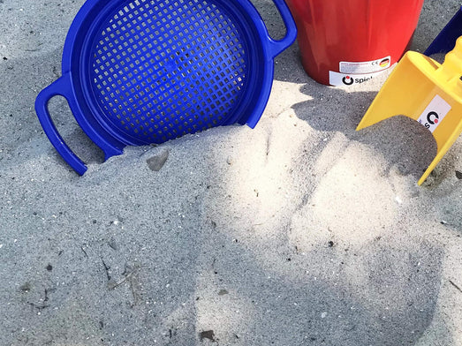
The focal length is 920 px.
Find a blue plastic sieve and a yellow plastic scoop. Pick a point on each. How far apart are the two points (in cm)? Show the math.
Blue plastic sieve: pixel (164, 58), depth ≈ 98.4 cm
Yellow plastic scoop: pixel (437, 84), depth ≈ 93.0 cm
Difference across the image ≈ 28.5 cm
Depth difference = 98.4 - 93.0 = 5.4 cm
Total distance = √(difference across the image² + depth difference²) = √(28.5² + 5.4²) = 29.0 cm
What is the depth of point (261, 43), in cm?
97.9
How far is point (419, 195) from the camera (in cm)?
92.8
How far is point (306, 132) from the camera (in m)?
0.981
